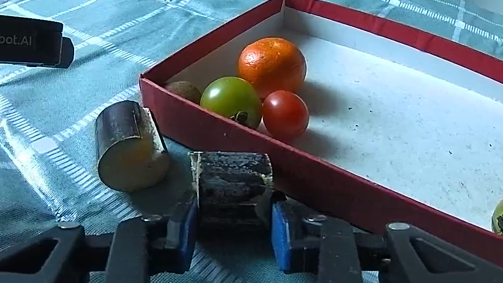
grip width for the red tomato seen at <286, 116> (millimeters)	25
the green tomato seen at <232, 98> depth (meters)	0.192
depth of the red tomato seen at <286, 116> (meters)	0.199
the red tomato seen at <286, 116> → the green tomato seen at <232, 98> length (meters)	0.031
